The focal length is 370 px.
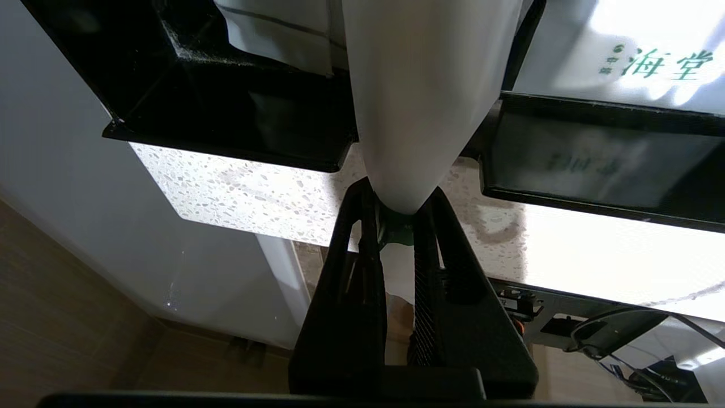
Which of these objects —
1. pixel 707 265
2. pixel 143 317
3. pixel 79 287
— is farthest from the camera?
pixel 143 317

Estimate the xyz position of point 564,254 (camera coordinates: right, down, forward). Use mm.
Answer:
(115, 25, 205)

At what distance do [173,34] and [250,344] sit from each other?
1.695 m

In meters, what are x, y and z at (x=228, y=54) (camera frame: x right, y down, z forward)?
(-0.049, -0.058, 0.138)

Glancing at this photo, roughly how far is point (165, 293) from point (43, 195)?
511mm

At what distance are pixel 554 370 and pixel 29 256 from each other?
2074 mm

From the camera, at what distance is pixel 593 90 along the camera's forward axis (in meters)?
0.109

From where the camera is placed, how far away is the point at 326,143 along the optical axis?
0.120 metres

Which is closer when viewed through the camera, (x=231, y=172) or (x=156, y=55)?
(x=156, y=55)

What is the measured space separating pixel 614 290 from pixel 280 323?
3.840 feet

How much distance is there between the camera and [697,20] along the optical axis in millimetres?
88

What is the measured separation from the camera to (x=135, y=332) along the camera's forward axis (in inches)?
62.74

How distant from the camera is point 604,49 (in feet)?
0.323

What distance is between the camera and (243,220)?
25.8cm

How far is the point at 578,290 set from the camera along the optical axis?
0.232 metres

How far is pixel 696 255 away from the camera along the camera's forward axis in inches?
7.14

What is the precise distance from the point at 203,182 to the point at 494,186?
187 millimetres

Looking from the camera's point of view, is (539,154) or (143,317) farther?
(143,317)

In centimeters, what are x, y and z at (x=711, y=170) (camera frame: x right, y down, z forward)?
(10.1, -1.1, 10.5)

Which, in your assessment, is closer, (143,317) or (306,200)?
(306,200)

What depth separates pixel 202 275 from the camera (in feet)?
3.755

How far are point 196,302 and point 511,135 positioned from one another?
1.427 metres

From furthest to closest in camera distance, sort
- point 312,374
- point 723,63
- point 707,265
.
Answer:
point 707,265
point 723,63
point 312,374
